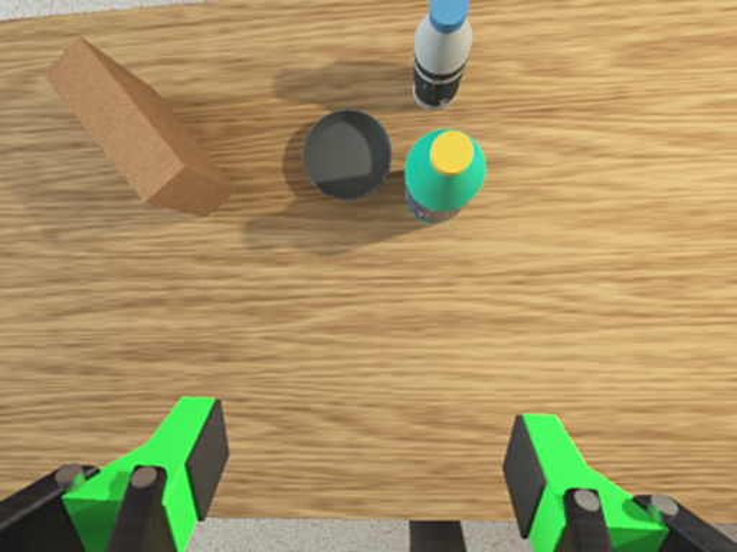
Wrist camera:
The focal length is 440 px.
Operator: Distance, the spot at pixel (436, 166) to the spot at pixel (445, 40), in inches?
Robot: 4.9
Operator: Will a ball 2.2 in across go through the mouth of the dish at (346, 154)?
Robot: yes
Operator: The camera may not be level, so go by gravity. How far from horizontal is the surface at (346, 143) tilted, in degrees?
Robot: 0
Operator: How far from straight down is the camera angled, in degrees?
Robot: 5
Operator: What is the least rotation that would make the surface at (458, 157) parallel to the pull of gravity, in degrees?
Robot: 90
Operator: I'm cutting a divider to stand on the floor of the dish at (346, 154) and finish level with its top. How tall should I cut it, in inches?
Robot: 1.0
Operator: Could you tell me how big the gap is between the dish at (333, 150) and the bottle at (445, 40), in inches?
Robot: 2.0
